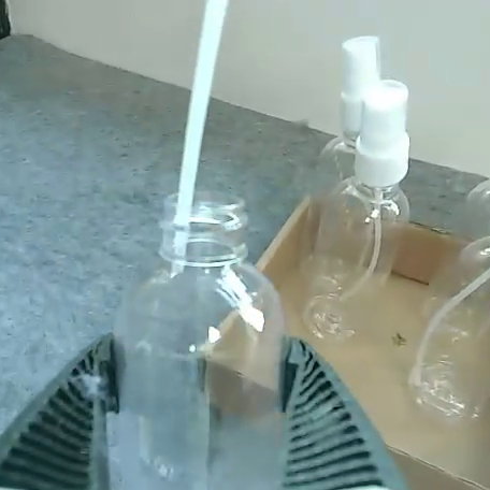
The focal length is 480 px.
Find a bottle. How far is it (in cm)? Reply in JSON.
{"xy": [363, 220], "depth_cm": 23.0}
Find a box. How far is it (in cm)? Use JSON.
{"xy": [483, 464], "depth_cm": 22.4}
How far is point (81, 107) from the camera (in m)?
0.506
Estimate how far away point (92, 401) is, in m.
0.099
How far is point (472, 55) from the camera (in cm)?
37.7
